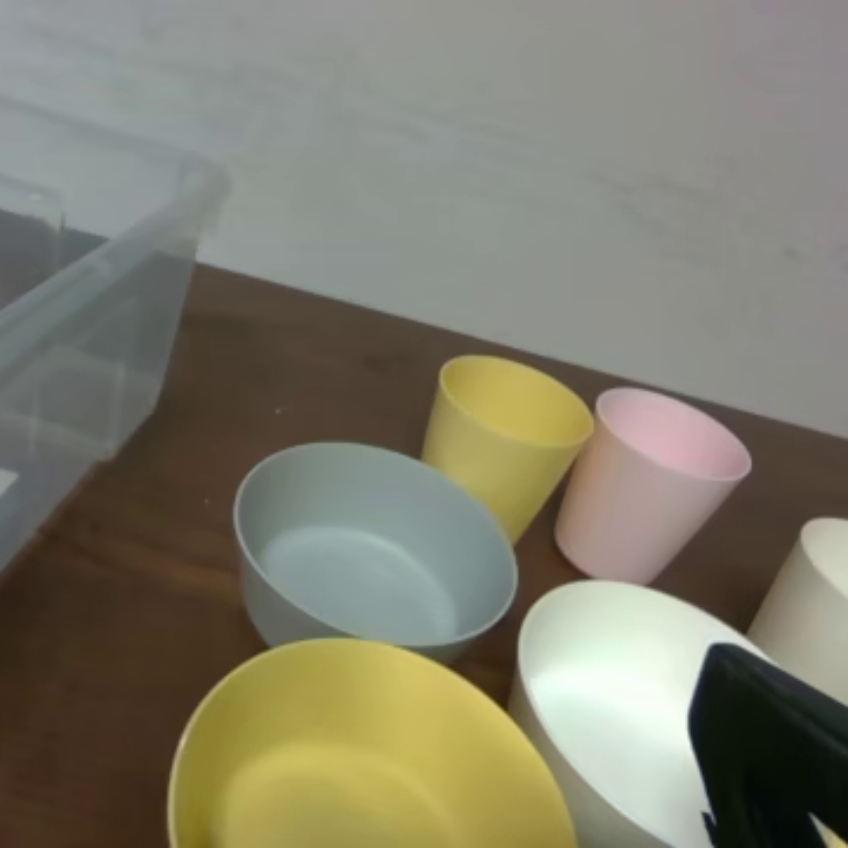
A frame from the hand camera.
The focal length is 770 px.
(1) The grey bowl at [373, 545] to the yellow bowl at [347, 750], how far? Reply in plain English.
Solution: I get 11.6 cm.
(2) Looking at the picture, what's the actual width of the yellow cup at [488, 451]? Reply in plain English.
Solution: The yellow cup at [488, 451]: about 6.7 cm.
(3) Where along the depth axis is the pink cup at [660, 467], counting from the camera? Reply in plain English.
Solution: Approximately 34.1 cm.
